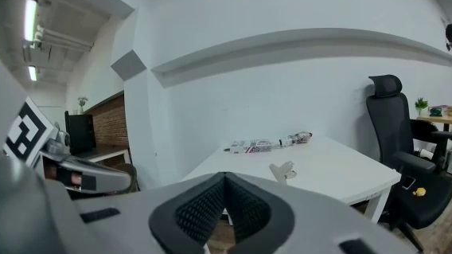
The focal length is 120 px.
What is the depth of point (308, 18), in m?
0.570
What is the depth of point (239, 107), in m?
0.888
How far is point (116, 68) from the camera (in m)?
0.914
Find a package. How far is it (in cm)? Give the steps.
Pixel: (240, 146)
Opposite edges: (230, 147), (271, 145)
Size in pixels = sqrt((271 - 230)^2 + (147 - 145)^2) = 41 px
True size ≈ 26.0 cm
Distance from the camera = focal length * true size / size in pixels = 120 * 26.0 / 41 = 76.1 cm
